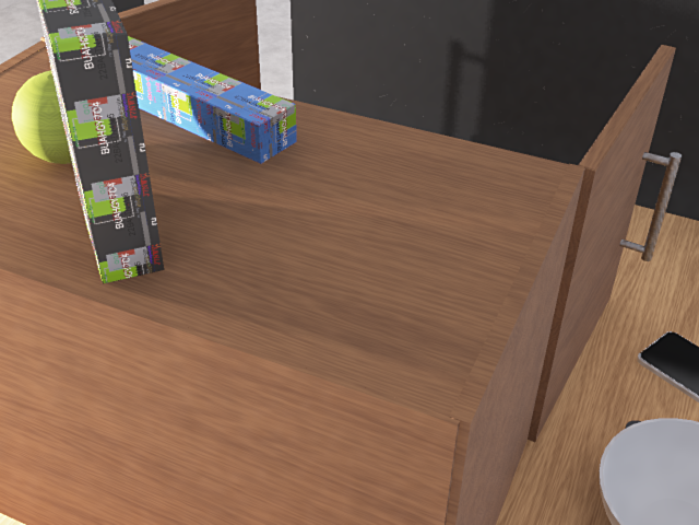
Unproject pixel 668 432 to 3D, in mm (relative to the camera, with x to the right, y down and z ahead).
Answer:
(299, 159, 818)

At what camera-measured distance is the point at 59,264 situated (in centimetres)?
56.8

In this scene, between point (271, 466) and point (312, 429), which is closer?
point (312, 429)

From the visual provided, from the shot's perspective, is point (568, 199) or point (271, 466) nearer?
point (271, 466)

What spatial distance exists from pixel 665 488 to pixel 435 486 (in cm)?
40.7

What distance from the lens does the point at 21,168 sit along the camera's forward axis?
65.5 centimetres

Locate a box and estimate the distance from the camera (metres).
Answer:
[104,133], 0.491 metres

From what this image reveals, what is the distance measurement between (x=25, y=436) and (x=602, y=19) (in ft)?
2.823

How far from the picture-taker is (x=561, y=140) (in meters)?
1.255

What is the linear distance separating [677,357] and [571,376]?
12.1cm

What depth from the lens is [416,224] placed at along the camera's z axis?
606 millimetres

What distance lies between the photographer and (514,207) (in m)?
0.624

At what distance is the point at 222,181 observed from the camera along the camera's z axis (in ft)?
2.118

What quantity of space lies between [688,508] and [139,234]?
56.9 centimetres

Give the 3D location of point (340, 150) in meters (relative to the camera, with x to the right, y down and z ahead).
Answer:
(-0.007, -0.087, 0.681)

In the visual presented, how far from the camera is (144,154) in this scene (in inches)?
20.02

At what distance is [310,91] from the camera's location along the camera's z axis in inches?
55.09
